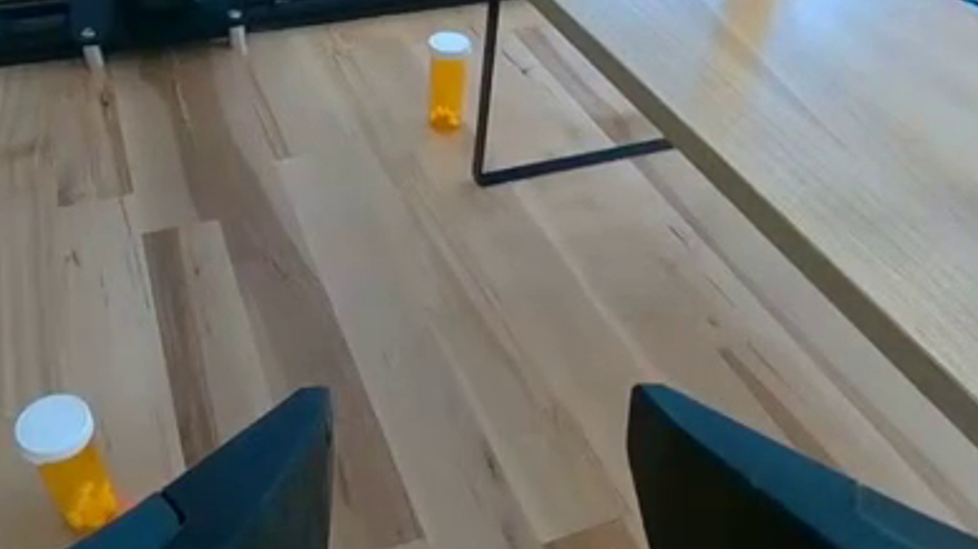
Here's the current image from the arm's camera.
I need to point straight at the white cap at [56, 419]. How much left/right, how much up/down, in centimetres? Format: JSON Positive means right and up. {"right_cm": -14.3, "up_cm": -9.7}
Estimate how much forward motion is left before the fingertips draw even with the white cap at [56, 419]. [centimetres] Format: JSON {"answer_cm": 16.4}
